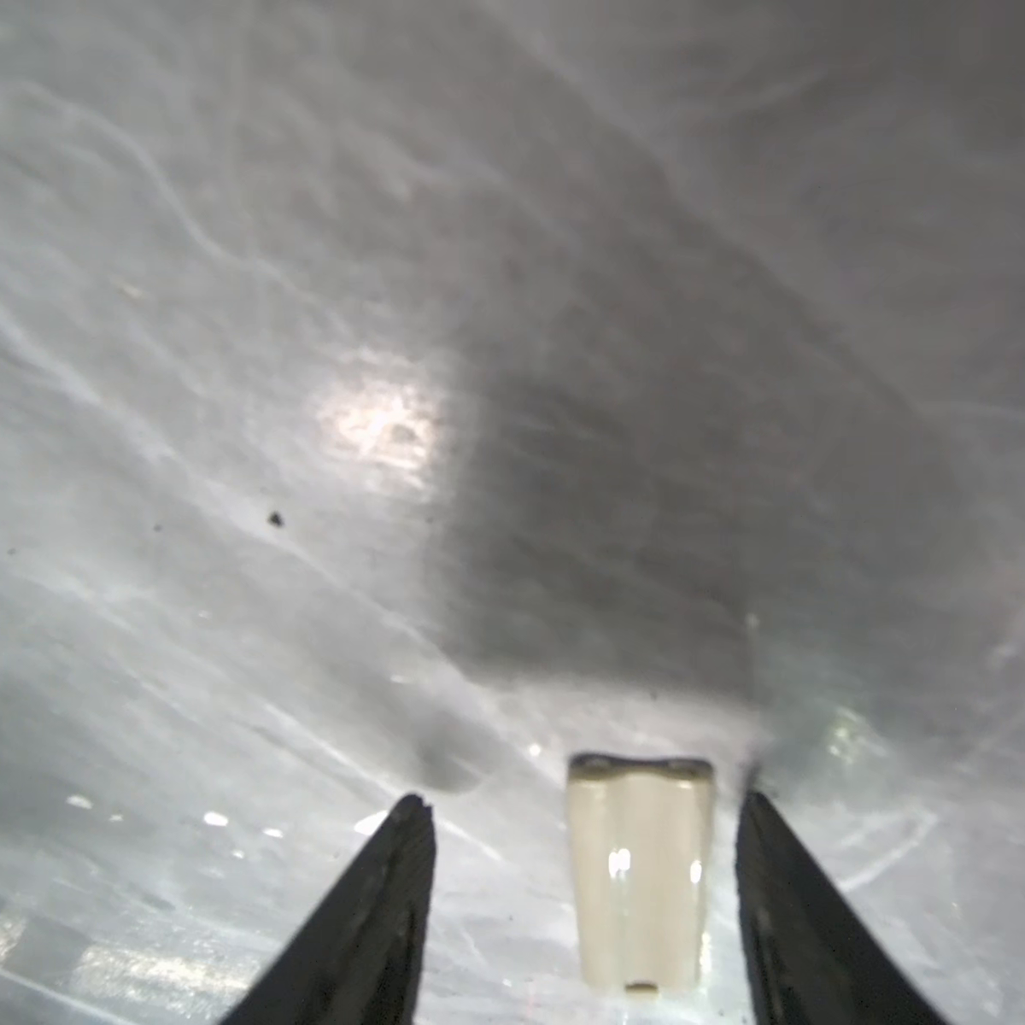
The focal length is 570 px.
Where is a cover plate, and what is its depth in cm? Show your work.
Position in the image: (640, 874)
Opposite edges: (572, 870), (706, 878)
Apparent span = √((706 - 572)² + (878 - 870)²) = 134 px
Physical span ≈ 2.4 cm
Distance = focal length · physical span / apparent span = 570 · 2.4 / 134 = 10.2 cm
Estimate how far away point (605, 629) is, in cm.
7.9
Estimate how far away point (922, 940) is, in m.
0.12
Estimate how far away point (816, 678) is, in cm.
8.1
